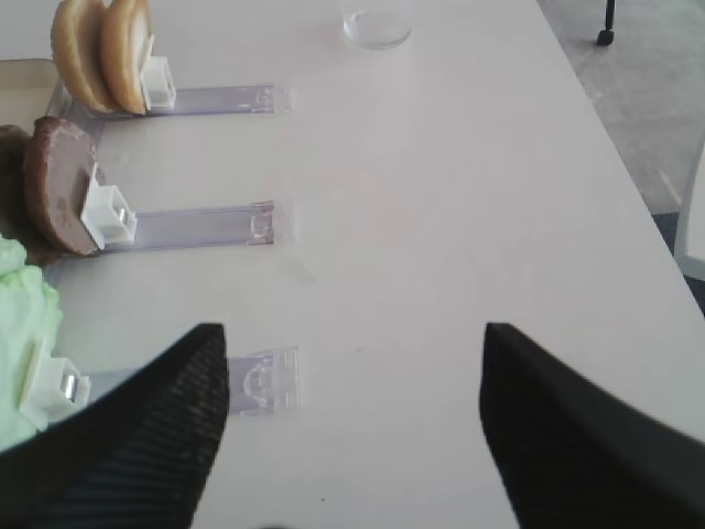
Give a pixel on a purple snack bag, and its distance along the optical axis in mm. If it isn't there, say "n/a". n/a
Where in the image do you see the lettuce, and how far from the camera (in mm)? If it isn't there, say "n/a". (22, 320), 255 millimetres
